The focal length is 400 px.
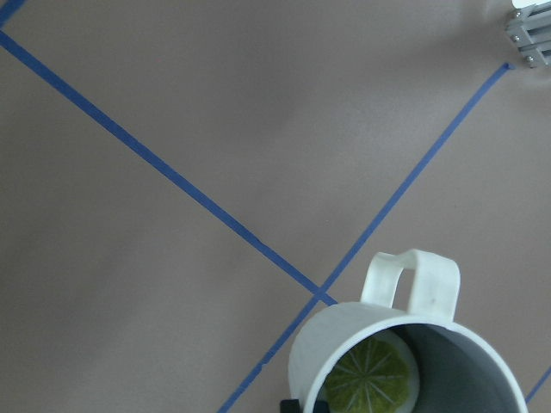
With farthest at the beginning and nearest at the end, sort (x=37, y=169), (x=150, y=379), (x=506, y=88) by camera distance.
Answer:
(x=506, y=88), (x=150, y=379), (x=37, y=169)

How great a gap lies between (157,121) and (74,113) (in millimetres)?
71

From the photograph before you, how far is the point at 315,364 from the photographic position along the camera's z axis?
0.188 meters

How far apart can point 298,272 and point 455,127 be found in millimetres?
251

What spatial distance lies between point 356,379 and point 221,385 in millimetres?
250

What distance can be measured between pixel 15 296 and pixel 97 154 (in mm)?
152

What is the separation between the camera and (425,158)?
0.467 meters

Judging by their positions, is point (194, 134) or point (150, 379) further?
point (150, 379)

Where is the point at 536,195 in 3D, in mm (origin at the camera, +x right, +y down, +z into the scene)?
(343, -17, 525)

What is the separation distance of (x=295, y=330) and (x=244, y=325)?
0.063m

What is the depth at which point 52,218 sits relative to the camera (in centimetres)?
36.6

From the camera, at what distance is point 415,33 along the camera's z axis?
0.435m

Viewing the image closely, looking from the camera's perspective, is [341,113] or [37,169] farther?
[341,113]

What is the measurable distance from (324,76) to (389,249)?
213 millimetres

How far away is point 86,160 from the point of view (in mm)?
365

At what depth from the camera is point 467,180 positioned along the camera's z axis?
1.605ft

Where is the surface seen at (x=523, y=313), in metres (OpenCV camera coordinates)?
(0.346, 0.146, 0.557)

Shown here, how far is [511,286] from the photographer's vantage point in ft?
1.778

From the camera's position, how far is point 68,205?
0.367 meters

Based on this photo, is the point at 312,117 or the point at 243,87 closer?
the point at 243,87

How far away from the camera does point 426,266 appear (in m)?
0.209

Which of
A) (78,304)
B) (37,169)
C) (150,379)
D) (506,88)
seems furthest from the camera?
(506,88)

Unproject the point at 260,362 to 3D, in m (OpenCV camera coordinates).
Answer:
(-0.017, 0.174, 0.452)
